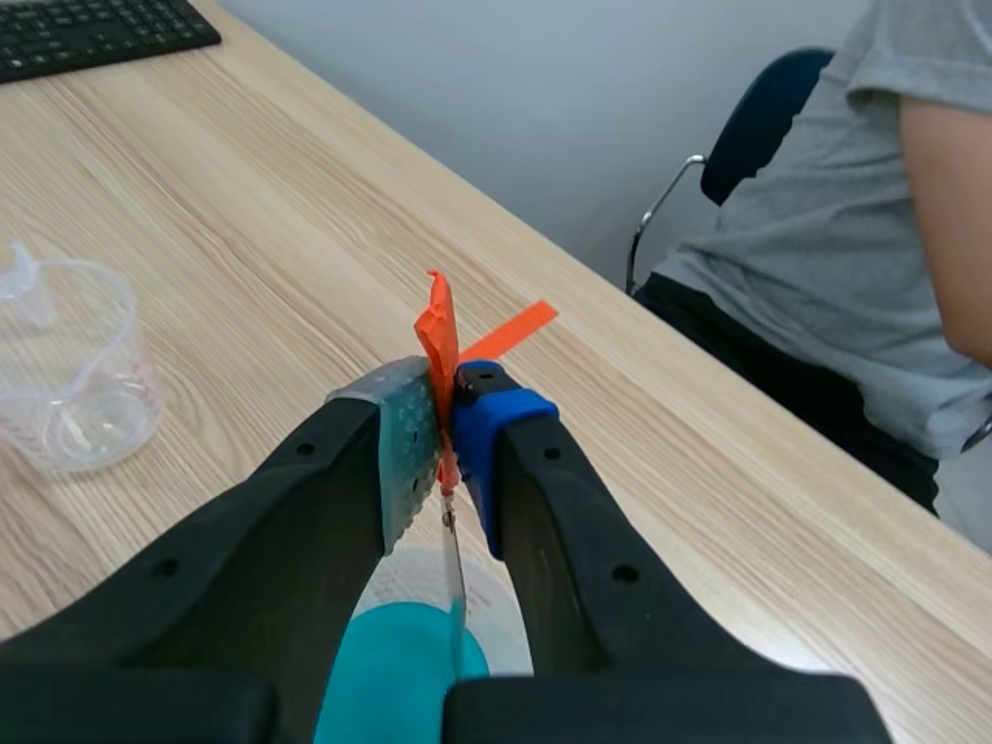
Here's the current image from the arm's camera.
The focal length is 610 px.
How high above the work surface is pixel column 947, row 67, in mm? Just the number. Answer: 174
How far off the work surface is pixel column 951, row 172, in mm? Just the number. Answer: 120
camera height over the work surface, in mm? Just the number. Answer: 334
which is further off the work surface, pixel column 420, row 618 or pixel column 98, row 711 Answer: pixel column 98, row 711
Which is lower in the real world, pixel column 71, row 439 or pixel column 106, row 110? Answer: pixel column 106, row 110
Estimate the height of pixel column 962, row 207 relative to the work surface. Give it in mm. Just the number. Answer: 106
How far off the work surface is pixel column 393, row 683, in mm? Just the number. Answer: 28
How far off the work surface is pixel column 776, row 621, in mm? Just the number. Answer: 0
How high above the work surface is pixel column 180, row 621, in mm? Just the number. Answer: 269
